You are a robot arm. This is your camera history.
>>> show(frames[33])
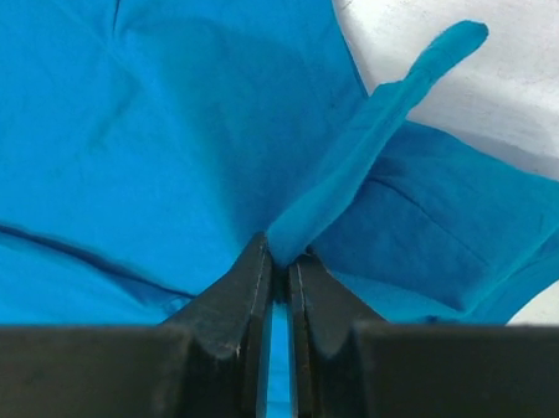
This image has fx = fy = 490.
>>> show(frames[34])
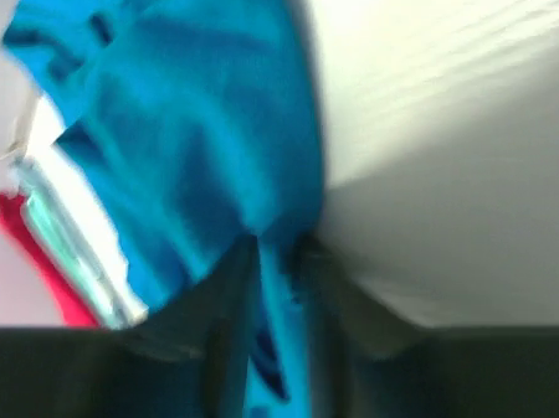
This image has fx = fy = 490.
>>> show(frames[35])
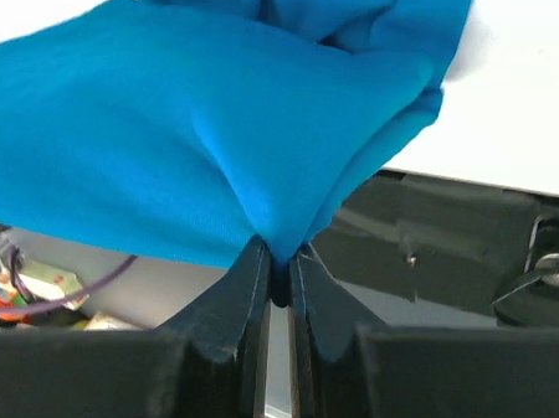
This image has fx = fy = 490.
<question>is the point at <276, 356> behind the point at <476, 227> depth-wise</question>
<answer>Yes.</answer>
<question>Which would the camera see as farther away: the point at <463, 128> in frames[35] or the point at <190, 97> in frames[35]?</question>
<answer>point at <463, 128> in frames[35]</answer>
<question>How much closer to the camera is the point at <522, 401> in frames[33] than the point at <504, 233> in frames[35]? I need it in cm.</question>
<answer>30.4</answer>
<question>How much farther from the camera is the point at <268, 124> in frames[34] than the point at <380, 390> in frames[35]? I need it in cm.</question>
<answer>8.9</answer>
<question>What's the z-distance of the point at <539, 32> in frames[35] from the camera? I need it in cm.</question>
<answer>23.8</answer>
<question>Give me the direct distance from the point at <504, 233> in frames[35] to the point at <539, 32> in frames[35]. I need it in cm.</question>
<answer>14.5</answer>
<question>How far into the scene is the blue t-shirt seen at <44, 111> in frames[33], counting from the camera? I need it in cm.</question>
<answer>25.3</answer>
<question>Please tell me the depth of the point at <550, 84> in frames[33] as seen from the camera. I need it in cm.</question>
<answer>20.9</answer>
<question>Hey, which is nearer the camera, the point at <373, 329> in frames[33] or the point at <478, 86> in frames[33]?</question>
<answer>point at <373, 329> in frames[33]</answer>
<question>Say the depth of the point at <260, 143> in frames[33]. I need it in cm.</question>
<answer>23.6</answer>
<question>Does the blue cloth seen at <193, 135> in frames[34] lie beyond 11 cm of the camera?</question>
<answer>Yes.</answer>
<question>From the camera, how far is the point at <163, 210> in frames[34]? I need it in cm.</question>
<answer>16.1</answer>
